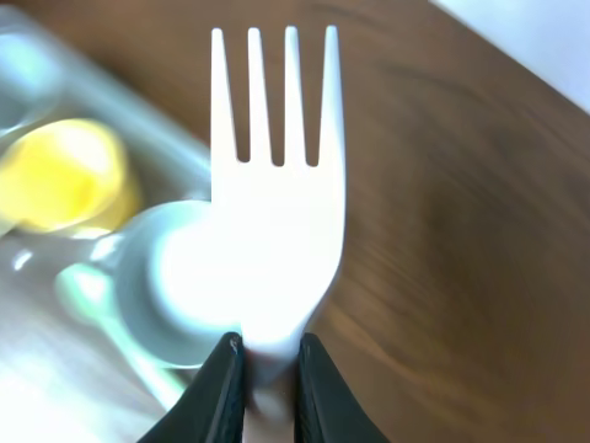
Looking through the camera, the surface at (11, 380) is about 0.307 m away.
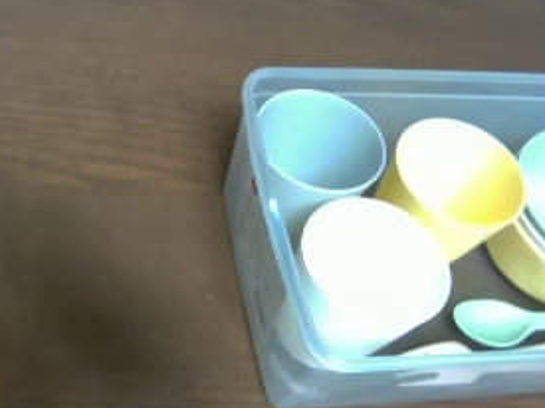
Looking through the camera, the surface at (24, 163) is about 0.413 m away.
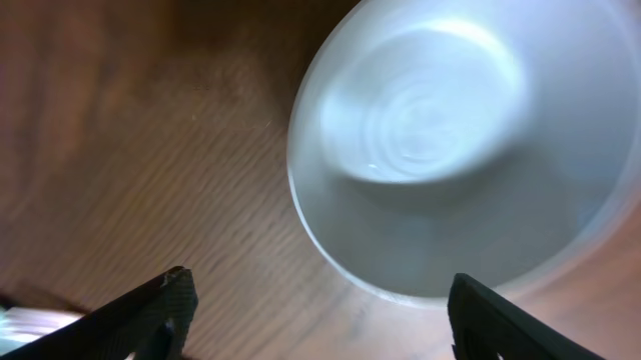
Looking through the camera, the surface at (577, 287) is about 0.188 m away.
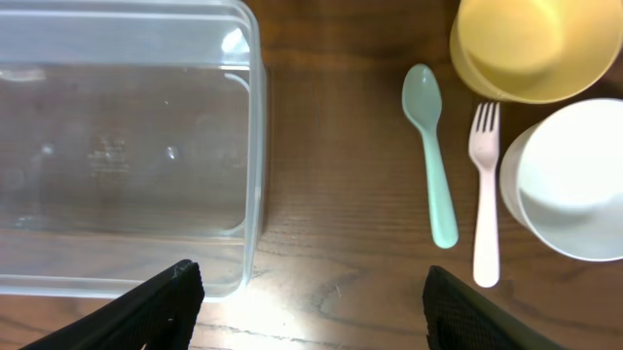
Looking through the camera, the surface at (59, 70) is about 0.290 m away.
